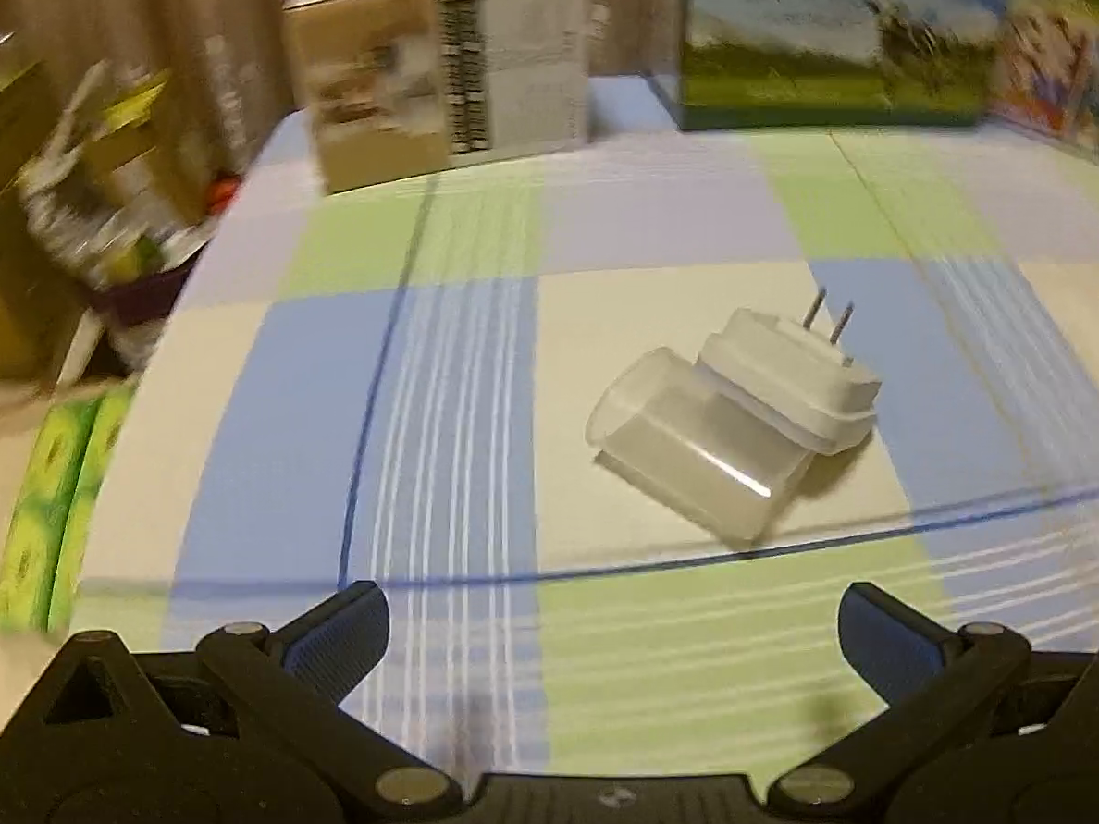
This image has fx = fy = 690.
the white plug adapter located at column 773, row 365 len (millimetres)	66
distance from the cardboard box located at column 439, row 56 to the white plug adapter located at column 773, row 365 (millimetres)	284
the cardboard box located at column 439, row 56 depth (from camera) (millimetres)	363
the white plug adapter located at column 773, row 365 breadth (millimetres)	36
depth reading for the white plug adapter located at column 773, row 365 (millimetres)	240
